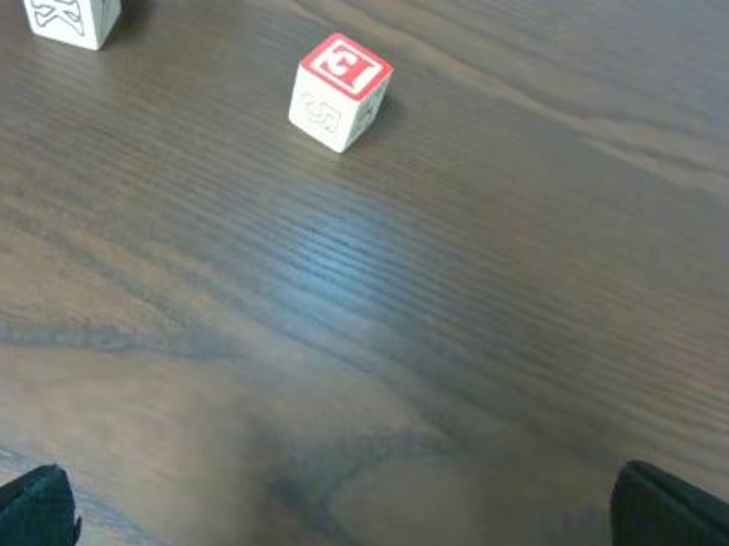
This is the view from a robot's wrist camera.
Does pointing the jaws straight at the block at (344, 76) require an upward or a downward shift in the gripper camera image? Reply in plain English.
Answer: To be aimed dead at the block at (344, 76), I should move in my camera view up.
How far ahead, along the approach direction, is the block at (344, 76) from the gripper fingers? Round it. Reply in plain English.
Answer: Ignoring sideways offset, the block at (344, 76) is ahead of the fingertips along the tool axis by 17 cm.
